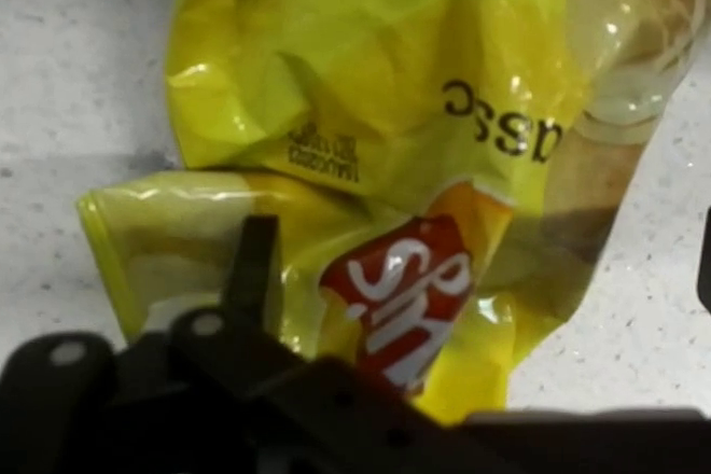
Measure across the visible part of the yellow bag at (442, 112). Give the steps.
Actual size ≈ 9.2 cm
Edges: (172, 21), (631, 177)
Size in pixels = √((631 − 172)² + (177 − 21)²) = 485 px
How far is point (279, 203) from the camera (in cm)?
14.6
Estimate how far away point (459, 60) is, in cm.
13.1
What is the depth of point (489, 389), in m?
0.170
